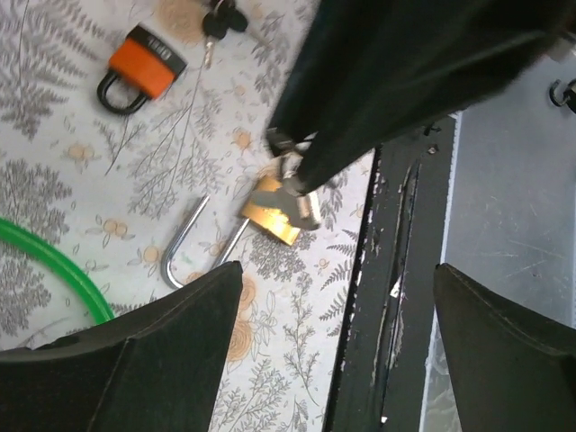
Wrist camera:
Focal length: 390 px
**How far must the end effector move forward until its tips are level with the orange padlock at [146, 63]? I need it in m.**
about 0.211 meters

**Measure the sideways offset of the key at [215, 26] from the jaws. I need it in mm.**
118 millimeters to the left

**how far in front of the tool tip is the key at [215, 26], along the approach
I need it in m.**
about 0.289 meters

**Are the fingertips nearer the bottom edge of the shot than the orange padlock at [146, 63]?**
yes

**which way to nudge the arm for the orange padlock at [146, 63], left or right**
left

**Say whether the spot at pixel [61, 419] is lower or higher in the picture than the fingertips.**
lower

